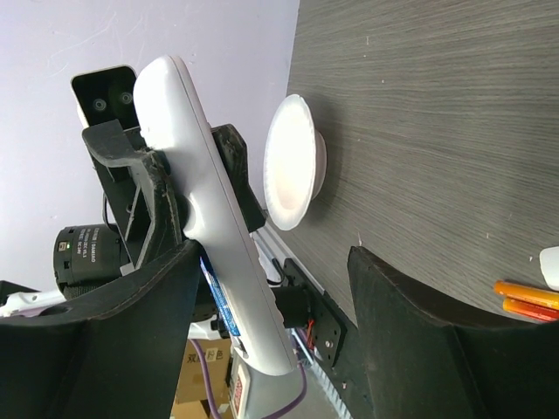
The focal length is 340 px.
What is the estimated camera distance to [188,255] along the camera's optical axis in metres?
0.128

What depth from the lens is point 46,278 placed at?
666mm

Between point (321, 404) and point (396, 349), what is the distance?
0.462m

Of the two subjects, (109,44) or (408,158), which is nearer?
(408,158)

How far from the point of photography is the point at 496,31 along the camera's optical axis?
25.7 centimetres

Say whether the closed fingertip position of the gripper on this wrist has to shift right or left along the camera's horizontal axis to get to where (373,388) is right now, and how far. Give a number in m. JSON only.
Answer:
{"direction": "right", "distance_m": 0.033}

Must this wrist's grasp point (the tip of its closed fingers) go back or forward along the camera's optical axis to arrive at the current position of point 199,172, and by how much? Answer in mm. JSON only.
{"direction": "back", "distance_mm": 24}

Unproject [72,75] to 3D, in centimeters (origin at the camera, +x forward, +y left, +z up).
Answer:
(56.8, 35.0, 22.4)

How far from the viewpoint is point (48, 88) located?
1.843 feet

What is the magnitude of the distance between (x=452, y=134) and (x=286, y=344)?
238 mm

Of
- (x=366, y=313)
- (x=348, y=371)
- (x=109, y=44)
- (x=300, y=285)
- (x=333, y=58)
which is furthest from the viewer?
(x=109, y=44)

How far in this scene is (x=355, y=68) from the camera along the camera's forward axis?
429 mm

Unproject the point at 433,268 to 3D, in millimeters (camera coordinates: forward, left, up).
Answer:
(307, -138, -53)

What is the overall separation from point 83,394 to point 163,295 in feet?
0.123

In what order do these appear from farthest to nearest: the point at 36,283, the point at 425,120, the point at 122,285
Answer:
the point at 36,283 > the point at 425,120 > the point at 122,285

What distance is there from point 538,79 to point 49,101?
66.4 centimetres

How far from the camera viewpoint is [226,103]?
66.8 cm

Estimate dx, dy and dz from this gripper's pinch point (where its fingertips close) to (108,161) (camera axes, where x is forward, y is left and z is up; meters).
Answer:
(0.018, 0.082, 0.041)

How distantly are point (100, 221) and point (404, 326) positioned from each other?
69.7cm

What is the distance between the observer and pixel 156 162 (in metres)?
0.115

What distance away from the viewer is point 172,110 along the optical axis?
120 millimetres

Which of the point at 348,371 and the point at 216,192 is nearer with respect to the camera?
the point at 216,192

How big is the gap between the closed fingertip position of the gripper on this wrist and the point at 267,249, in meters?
0.552

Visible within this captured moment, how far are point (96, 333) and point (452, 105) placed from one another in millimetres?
313

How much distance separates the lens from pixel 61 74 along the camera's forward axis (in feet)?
1.845

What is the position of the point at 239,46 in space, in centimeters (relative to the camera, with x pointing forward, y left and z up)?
(63.8, 7.7, 30.5)
